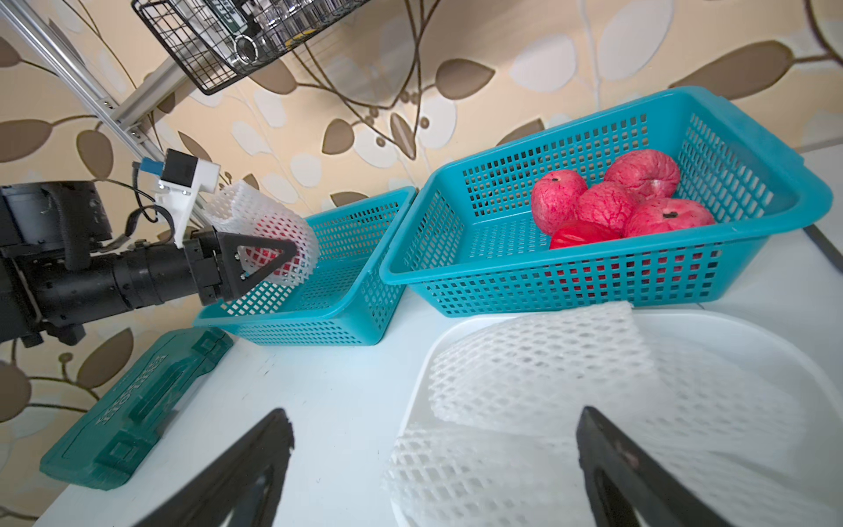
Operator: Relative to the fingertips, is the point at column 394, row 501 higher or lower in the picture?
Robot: In the picture, the point at column 394, row 501 appears lower than the fingertips.
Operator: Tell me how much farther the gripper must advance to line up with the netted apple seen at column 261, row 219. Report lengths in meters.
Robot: Approx. 0.239 m.
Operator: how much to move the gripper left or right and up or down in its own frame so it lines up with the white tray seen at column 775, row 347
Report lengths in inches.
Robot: Move 7.8 in to the right and 1.2 in down.
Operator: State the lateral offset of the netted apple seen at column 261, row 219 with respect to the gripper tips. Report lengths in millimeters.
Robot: From here, 182 mm to the left.
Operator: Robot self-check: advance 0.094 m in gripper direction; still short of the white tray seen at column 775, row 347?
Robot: No
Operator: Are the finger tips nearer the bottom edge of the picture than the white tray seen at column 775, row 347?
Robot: Yes.
